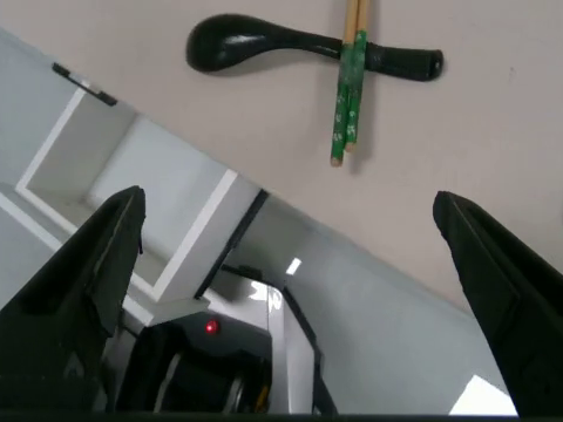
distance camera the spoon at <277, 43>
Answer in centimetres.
25.3 cm
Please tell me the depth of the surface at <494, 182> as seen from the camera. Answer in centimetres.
24.7 cm
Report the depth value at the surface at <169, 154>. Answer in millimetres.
725 mm
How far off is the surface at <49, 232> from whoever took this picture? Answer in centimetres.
56.1 cm
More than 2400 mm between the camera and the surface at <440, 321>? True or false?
False
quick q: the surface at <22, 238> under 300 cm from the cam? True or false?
True
